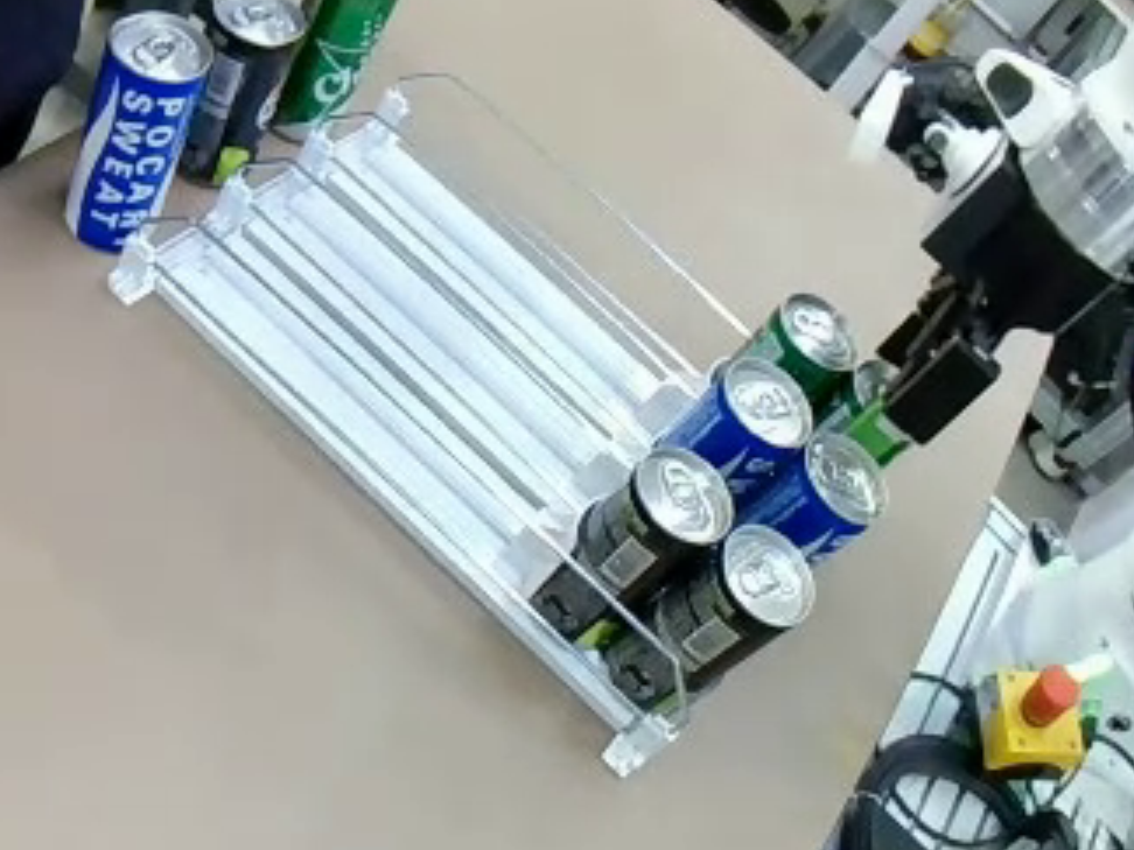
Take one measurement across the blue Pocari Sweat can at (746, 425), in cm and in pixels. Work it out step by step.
Real size ≈ 5.3 cm
Edge pixels: (705, 394), (792, 460)
Size in the image = √((792 − 705)² + (460 − 394)²) = 109 px
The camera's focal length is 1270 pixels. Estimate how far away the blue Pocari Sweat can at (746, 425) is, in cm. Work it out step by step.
Depth = focal length × real size / size in the image = 1270 × 5.3 / 109 = 61.8 cm
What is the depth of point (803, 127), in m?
1.009
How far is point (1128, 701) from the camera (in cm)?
93.9
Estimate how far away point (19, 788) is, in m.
0.525
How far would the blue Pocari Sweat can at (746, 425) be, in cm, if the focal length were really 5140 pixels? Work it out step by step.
Depth = focal length × real size / size in the image = 5140 × 5.3 / 109 = 249.9 cm
